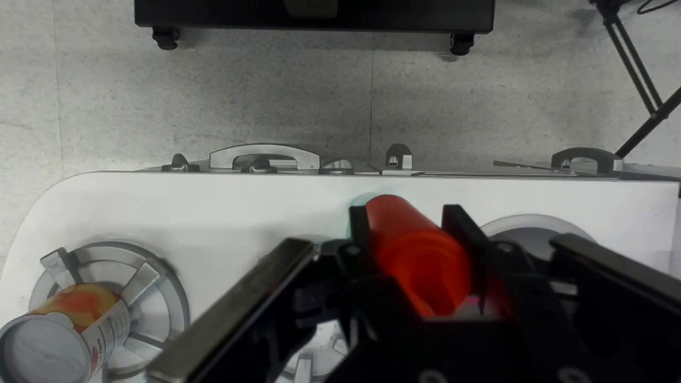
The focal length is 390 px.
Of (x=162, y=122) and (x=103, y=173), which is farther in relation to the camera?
(x=162, y=122)

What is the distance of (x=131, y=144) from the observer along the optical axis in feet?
2.584

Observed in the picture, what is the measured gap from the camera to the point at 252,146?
0.447m

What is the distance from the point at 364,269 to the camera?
0.111 meters

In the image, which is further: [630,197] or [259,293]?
[630,197]

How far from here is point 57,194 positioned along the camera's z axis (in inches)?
13.13

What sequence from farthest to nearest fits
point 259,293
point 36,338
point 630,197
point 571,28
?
point 571,28
point 630,197
point 36,338
point 259,293

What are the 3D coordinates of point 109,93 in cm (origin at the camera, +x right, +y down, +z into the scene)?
(-45.9, -19.6, 77.7)

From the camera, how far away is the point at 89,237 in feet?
1.104

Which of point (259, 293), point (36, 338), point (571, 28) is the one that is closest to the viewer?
point (259, 293)

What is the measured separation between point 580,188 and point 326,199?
0.707ft

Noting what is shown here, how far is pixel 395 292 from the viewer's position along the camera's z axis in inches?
3.72

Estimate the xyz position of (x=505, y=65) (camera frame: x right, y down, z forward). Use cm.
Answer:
(32.2, -24.9, 76.2)

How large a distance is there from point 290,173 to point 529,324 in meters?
0.273

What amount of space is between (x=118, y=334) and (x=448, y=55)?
0.706 metres

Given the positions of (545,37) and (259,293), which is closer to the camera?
(259,293)

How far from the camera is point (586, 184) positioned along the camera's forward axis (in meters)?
0.331

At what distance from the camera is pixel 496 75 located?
764mm

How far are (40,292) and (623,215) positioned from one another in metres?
0.501

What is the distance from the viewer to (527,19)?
0.752 metres

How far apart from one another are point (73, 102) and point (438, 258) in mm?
883

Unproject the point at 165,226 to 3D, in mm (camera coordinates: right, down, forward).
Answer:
(-150, 30, 335)

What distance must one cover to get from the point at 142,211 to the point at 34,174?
2.122 feet
